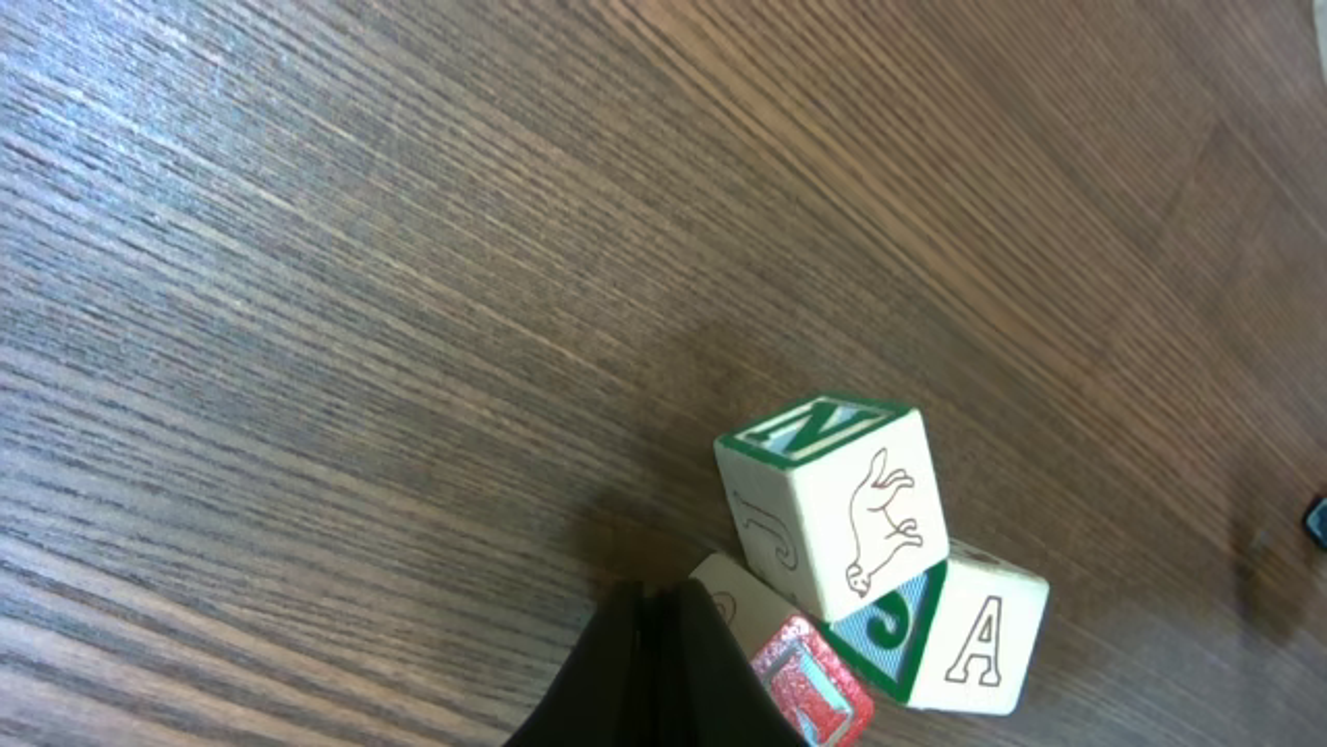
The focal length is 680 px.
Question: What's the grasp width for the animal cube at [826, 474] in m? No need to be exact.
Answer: About 0.04 m.

